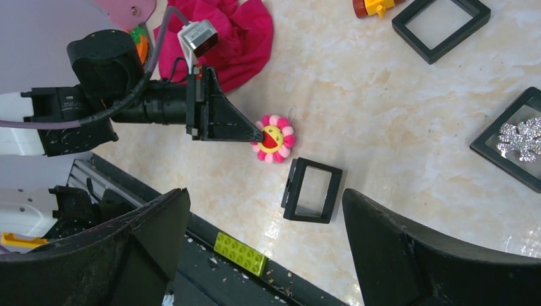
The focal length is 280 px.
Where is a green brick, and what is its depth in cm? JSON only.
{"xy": [229, 248], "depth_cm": 43.2}
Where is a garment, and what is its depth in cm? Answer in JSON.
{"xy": [237, 57], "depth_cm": 43.7}
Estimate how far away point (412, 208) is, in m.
0.304
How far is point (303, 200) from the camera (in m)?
0.375
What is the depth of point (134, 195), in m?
0.588
